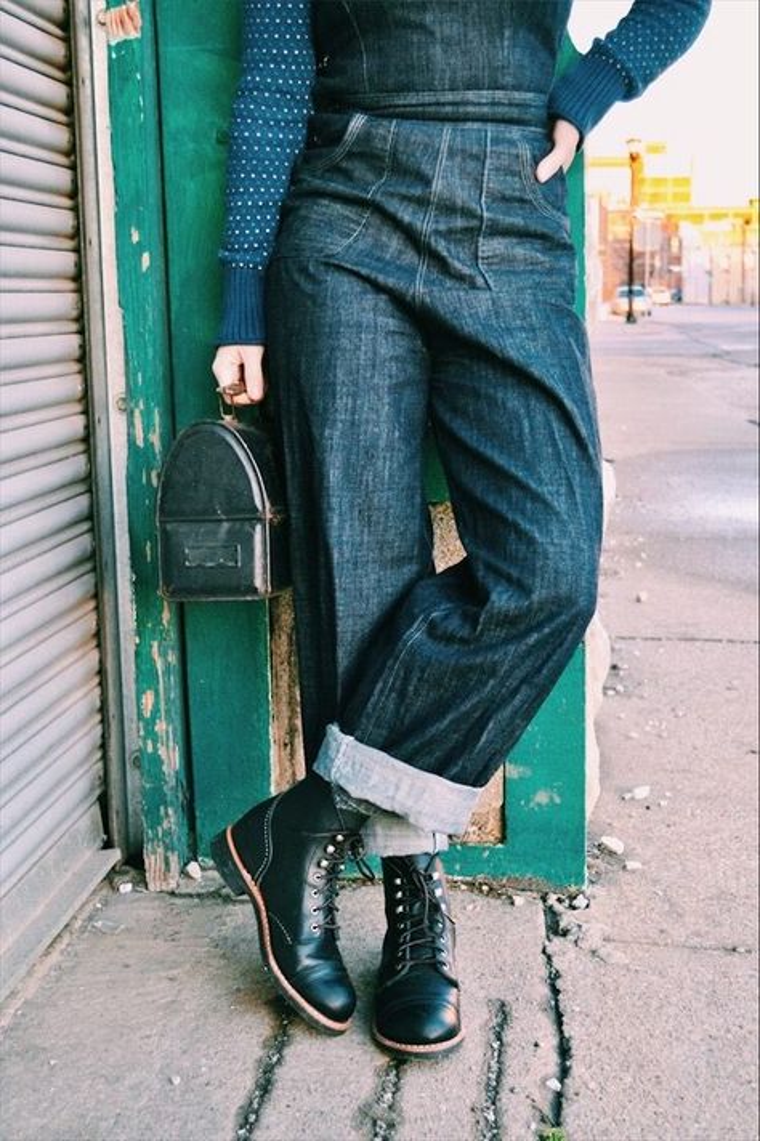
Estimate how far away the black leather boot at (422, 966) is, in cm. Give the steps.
Edges: (417, 854), (417, 1056)
True size ≈ 29.8 cm
Size in the image = 1056 − 854 = 202 px
Focal length ≈ 1400 px
Depth = focal length × true size ÷ size in the image = 1400 × 29.8 ÷ 202 = 206.5 cm
